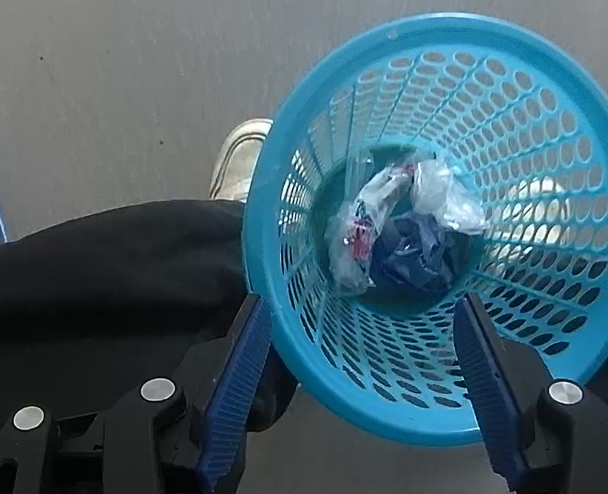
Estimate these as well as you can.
Operator: which one is more distant the perforated blue plastic basket at (598, 180) or the floor at (205, 18)
Robot: The floor
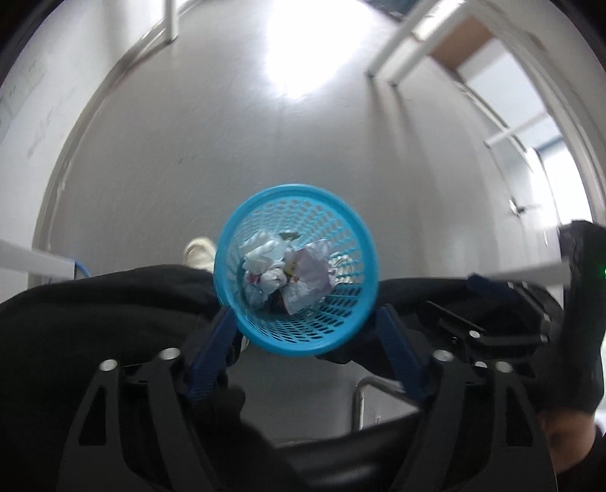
Operator: which one is more distant point (449, 139) or the blue basket at (261, 342)
Robot: Point (449, 139)
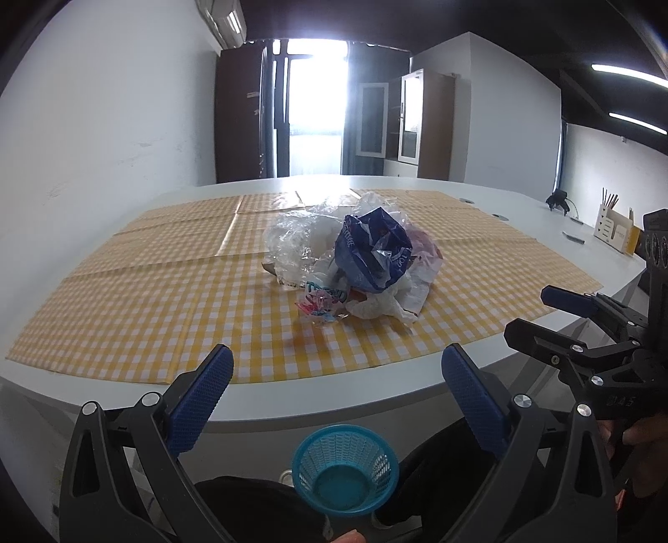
Operator: which one is more distant the yellow checked cloth at (166, 309) or point (538, 279)
Robot: Point (538, 279)
